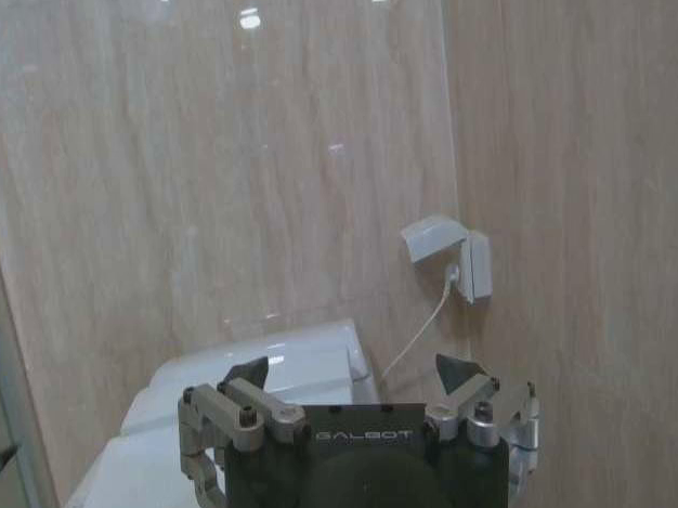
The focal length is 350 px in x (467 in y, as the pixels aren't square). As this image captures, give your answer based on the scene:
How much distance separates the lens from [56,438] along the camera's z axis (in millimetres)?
808

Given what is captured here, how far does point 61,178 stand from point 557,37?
913 millimetres

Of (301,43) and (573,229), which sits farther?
(301,43)

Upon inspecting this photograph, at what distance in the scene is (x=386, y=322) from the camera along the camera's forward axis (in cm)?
78.5

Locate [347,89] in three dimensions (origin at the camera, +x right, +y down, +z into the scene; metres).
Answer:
(0.017, -0.269, 0.766)

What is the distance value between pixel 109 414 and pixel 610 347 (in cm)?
93.8

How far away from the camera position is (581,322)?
43.4 centimetres

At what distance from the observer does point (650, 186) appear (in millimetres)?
334

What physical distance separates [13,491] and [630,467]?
118.1cm

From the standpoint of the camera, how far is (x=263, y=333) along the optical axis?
783mm

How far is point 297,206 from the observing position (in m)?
0.769

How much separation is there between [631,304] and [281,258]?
598 millimetres

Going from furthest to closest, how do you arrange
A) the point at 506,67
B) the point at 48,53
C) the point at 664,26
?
the point at 48,53
the point at 506,67
the point at 664,26

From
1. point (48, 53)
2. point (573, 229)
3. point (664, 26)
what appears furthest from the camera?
point (48, 53)

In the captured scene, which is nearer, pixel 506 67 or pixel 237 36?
pixel 506 67

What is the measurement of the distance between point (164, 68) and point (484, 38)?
624mm

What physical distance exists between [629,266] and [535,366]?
0.697 feet

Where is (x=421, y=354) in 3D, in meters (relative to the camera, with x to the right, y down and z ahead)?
(0.187, 0.170, 0.791)

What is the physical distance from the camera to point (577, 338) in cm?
44.2

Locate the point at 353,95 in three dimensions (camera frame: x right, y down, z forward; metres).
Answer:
(0.031, -0.259, 0.766)

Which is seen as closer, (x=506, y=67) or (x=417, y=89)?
(x=506, y=67)

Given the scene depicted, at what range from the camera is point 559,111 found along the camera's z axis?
443mm

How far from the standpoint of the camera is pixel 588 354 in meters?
0.427
